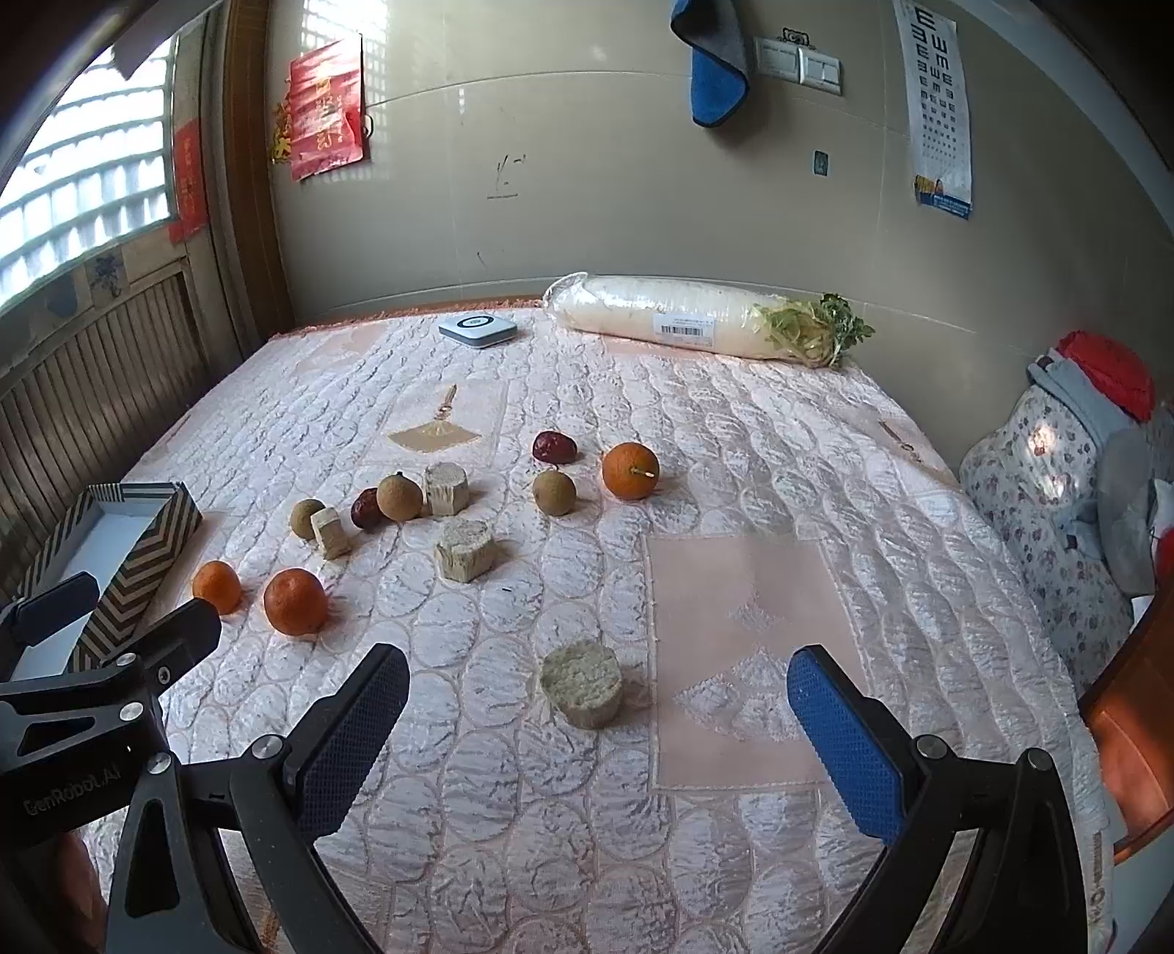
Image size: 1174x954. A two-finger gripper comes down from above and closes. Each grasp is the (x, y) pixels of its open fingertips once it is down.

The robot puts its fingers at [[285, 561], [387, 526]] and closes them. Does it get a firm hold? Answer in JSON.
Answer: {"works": true}

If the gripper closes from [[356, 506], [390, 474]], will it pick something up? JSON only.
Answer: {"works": false, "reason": "misses"}

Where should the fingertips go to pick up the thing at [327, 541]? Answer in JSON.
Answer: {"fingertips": [[305, 559], [363, 525]]}

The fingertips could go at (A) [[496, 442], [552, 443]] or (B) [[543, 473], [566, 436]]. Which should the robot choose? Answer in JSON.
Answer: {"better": "B", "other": "finger_hits_object"}

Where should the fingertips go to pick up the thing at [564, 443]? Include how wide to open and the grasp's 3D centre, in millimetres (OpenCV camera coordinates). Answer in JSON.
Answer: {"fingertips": [[523, 451], [586, 452]], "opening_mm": 41, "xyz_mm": [-23, -45, 291]}

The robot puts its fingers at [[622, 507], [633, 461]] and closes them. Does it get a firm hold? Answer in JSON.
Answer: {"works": true}

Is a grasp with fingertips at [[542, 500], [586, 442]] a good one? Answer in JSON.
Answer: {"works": false, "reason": "misses"}

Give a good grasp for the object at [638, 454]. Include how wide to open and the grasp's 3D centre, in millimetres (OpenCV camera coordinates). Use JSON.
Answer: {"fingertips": [[586, 473], [672, 490]], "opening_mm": 52, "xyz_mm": [22, -23, 262]}

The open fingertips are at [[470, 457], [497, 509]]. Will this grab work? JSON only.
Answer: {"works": false, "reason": "slips"}

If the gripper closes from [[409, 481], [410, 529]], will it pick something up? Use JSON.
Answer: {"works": true}

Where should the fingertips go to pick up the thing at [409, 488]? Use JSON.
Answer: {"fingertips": [[413, 473], [429, 531]]}

